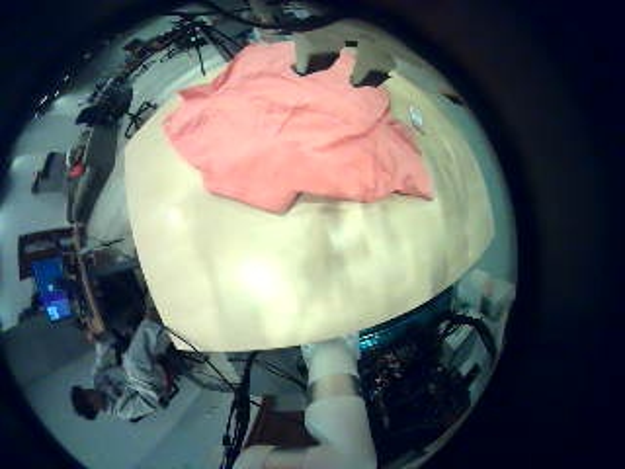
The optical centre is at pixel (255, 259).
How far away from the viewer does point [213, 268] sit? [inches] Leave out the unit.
11.5
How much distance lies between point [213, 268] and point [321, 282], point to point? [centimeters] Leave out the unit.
20.6
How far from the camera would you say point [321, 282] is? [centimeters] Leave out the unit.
23.5
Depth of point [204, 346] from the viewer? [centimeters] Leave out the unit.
34.4
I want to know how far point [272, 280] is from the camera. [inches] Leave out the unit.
10.2
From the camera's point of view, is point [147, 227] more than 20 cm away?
yes
